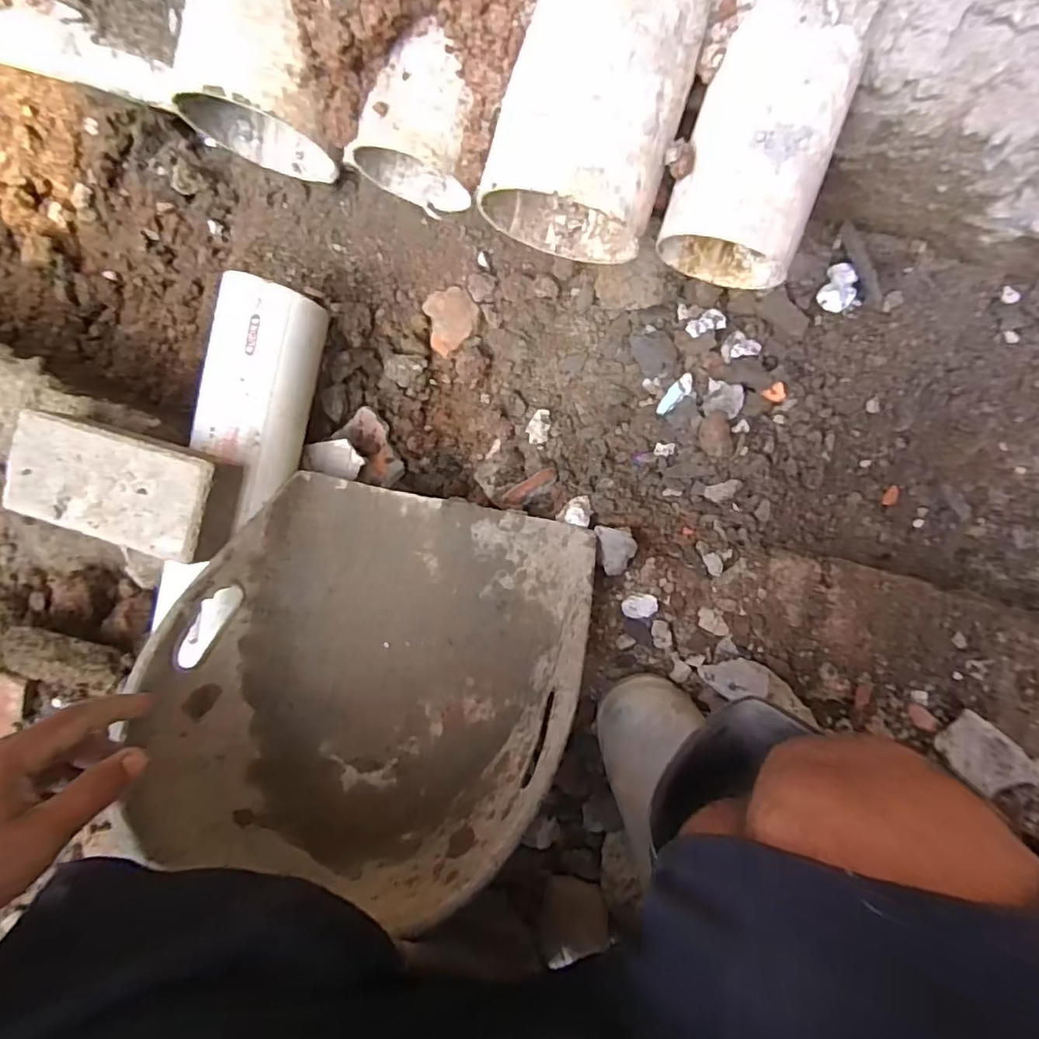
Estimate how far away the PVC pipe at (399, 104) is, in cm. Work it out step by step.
Endpoints: (432, 16), (432, 215)
Physical size ~ 14.3 cm
Apparent size = 215 - 16 = 199 px
Focal length ~ 590 px
Depth = focal length * physical size / apparent size = 590 * 14.3 / 199 = 42.4 cm
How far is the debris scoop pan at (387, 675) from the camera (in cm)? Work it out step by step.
Endpoints: (516, 513), (390, 934)
Physical size ~ 41.2 cm
Apparent size = sqrt((516 - 390)**2 + (934 - 513)**2) = 439 px
Depth = focal length * physical size / apparent size = 590 * 41.2 / 439 = 55.4 cm
